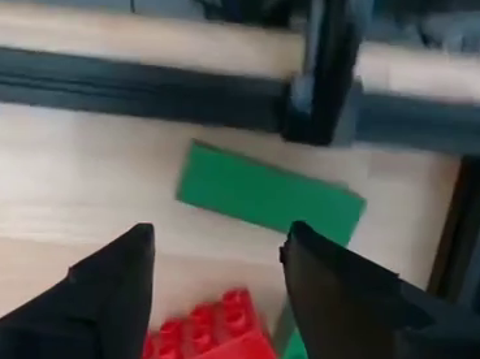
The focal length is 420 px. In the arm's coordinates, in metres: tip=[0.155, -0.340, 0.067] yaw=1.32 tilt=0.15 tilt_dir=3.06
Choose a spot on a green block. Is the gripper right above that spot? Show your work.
Green block: at (253, 191)
Spot straight below the gripper: (214, 182)
Gap right in the picture ≈ 0.016 m
Gap up in the picture ≈ -0.004 m
Picture right, in the arm's axes = (cos(yaw), sin(yaw)) = (cos(1.32), sin(1.32)) = (0.248, 0.969)
Picture up, in the arm's axes = (-sin(yaw), cos(yaw)) = (-0.969, 0.248)
Move = gap right × picture right + gap up × picture up = 0.016 × (0.248, 0.969) + (-0.004) × (-0.969, 0.248) = (0.008, 0.015) m
Goal = tip + move = (0.155, -0.340) + (0.008, 0.015) = (0.163, -0.325) m
Length of the move = √(0.008² + 0.015²) = 0.017 m
Lined up (within 0.02 m)? 0.017 < 0.02, so yes
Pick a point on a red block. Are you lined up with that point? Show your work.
Red block: at (210, 350)
Spot straight below the gripper: (214, 182)
Gap right in the picture ≈ -0.001 m
Gap up in the picture ≈ -0.064 m
Picture right, in the arm's axes = (cos(yaw), sin(yaw)) = (cos(1.32), sin(1.32)) = (0.248, 0.969)
Picture up, in the arm's axes = (-sin(yaw), cos(yaw)) = (-0.969, 0.248)
Move = gap right × picture right + gap up × picture up = -0.001 × (0.248, 0.969) + (-0.064) × (-0.969, 0.248) = (0.062, -0.017) m
Goal = tip + move = (0.155, -0.340) + (0.062, -0.017) = (0.217, -0.357) m
Length of the move = √(0.062² + (-0.017)²) = 0.064 m
Lined up (within 0.02 m)? 0.064 ≥ 0.02, so no
